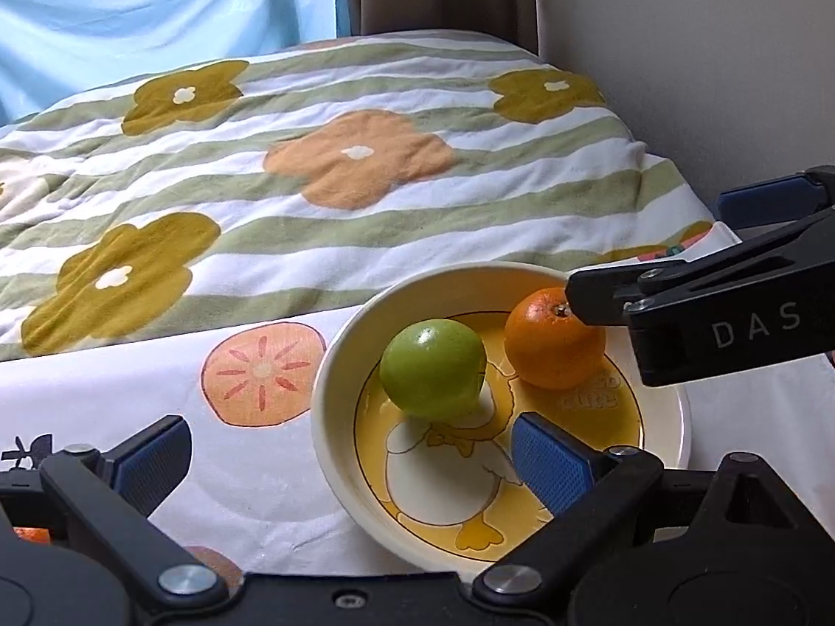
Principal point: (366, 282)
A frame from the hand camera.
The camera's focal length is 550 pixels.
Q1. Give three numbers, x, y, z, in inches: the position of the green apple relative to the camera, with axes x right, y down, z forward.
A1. (1.7, 1.3, 10.7)

